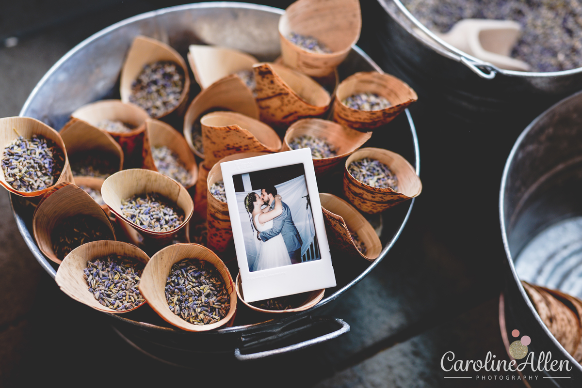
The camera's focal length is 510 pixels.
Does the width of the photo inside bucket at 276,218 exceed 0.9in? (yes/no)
Yes.
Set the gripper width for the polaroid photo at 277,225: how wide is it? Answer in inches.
~2.2in.
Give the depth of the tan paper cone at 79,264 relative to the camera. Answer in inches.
~11.8in.
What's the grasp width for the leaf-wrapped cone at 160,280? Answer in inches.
~2.3in.
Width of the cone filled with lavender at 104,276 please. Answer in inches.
~1.9in.
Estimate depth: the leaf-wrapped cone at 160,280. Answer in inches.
~11.6in.
